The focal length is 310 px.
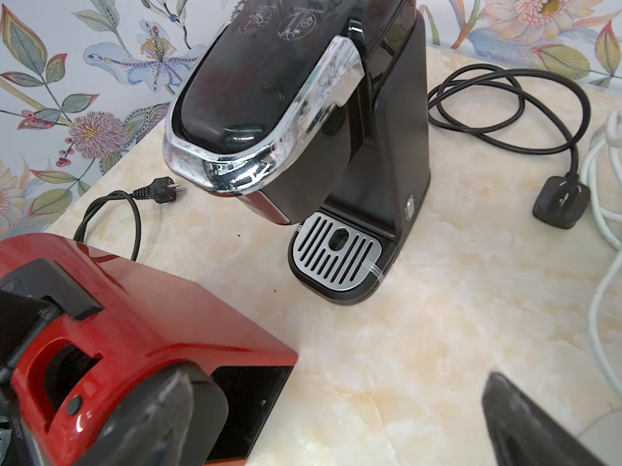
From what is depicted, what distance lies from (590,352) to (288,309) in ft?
0.950

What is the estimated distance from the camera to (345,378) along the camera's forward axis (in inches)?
12.10

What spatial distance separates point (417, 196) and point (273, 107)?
226 millimetres

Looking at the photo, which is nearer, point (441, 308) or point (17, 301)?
point (17, 301)

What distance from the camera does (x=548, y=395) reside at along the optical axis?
0.247 meters

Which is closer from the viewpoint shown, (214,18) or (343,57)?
(343,57)

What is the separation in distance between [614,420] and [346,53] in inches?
12.70

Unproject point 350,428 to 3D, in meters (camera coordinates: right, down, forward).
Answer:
(0.038, 0.170, 0.289)

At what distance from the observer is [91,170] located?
63.4 centimetres

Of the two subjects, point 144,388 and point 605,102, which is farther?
point 605,102

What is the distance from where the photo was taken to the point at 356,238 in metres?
0.342

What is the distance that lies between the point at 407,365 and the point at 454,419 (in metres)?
0.055

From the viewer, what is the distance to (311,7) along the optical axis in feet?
0.553

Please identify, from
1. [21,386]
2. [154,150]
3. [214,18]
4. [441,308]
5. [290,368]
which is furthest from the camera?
[214,18]

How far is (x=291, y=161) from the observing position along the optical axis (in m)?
0.150

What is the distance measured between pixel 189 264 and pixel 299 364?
0.678 ft

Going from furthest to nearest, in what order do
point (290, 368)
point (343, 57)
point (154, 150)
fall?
1. point (154, 150)
2. point (290, 368)
3. point (343, 57)

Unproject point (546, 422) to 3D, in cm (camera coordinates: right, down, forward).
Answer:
(5.6, 4.2, 7.0)

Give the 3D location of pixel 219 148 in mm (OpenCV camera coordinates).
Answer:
(-45, -40, 157)

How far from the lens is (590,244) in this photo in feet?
0.915

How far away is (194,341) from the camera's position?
20.6 centimetres

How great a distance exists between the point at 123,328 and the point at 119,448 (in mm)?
134

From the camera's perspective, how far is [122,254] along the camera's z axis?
491 mm
